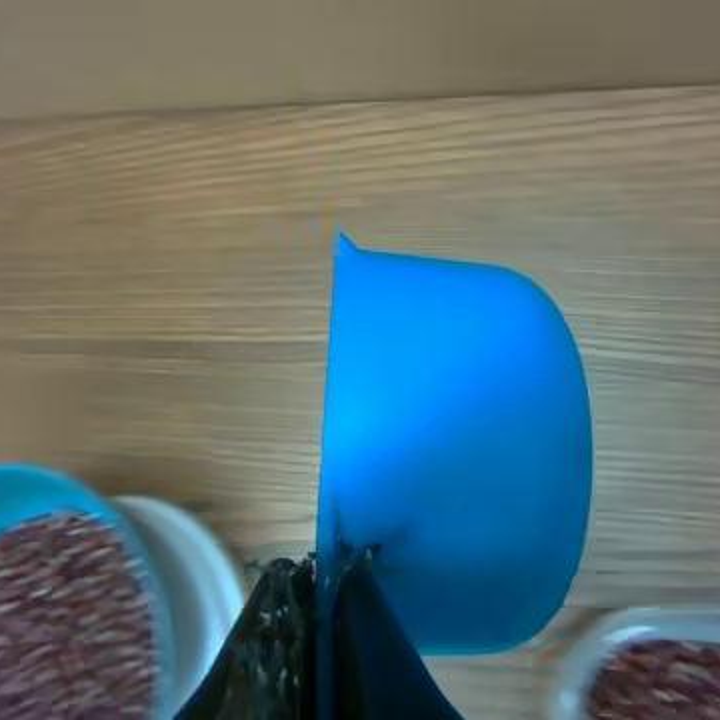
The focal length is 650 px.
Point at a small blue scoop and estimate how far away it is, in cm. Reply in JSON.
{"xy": [457, 437], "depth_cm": 10.2}
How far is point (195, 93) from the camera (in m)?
0.423
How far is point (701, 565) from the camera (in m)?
0.308
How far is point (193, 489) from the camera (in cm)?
37.4
